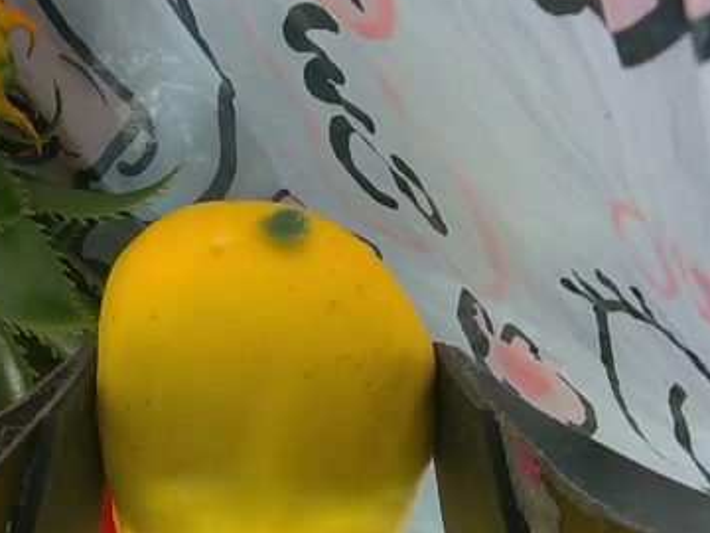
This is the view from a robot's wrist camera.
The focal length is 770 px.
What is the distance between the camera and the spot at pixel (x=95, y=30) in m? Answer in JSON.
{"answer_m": 0.209}

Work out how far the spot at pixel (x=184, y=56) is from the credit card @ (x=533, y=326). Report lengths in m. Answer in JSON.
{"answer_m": null}

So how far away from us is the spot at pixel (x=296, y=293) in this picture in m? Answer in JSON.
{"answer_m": 0.127}

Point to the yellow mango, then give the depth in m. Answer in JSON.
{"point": [261, 451], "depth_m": 0.121}

